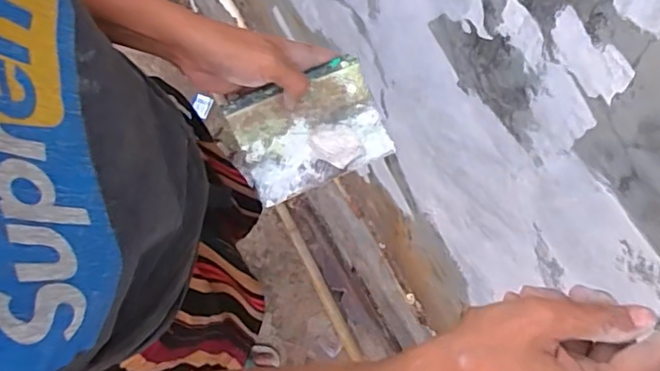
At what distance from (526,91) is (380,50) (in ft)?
0.973

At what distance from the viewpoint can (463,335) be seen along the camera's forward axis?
1.025 ft

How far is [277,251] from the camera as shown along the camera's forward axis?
138.5cm

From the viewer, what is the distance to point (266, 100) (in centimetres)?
47.1

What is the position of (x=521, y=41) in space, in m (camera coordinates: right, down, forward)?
(0.141, -0.106, 0.430)

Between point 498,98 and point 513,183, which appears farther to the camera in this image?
point 513,183

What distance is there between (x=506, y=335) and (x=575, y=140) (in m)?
0.191

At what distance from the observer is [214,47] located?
424mm

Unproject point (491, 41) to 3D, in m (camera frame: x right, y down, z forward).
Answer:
(0.130, -0.116, 0.471)

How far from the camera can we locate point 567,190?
480 mm

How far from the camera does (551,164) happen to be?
484 mm

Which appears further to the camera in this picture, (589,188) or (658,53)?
(589,188)

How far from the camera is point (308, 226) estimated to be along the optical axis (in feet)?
4.516

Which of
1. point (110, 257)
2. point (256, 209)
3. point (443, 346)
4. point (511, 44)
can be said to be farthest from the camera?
point (256, 209)

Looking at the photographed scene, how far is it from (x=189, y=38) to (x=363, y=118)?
0.505 feet

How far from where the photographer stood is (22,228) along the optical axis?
25.3cm

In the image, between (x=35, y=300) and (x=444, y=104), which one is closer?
(x=35, y=300)

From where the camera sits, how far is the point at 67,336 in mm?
259

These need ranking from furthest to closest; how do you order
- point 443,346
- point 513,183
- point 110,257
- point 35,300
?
point 513,183
point 443,346
point 110,257
point 35,300

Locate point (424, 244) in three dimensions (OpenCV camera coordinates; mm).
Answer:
(164, 102, 1011)

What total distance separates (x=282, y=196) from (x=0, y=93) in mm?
247

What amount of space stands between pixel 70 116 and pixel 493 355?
0.809 feet

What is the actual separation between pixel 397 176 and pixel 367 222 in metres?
0.454
